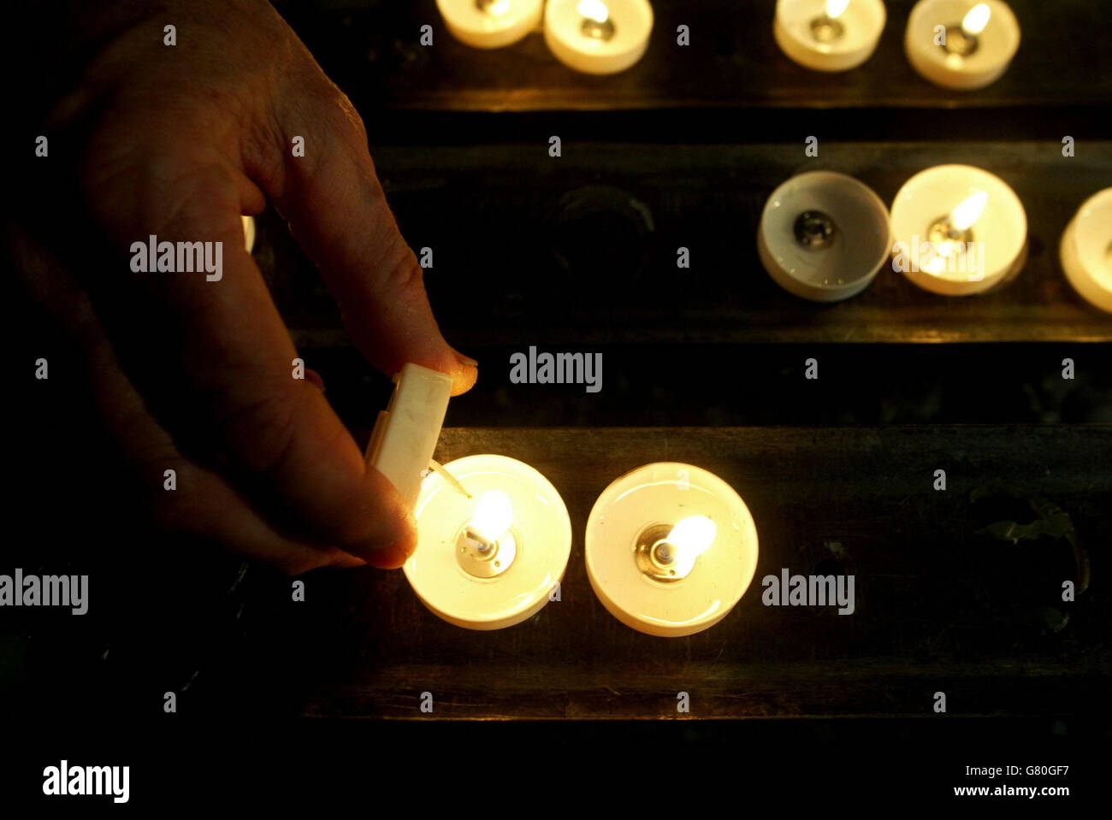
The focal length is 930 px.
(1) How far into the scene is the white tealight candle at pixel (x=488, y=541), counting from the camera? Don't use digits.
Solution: Twenty centimetres
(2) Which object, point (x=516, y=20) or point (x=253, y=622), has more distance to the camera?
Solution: Point (x=516, y=20)
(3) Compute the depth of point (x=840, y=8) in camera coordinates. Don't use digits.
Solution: Twenty-six centimetres
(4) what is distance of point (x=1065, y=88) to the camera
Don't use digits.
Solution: Twenty-five centimetres
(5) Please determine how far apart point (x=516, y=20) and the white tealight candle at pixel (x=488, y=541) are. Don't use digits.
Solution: Fourteen centimetres
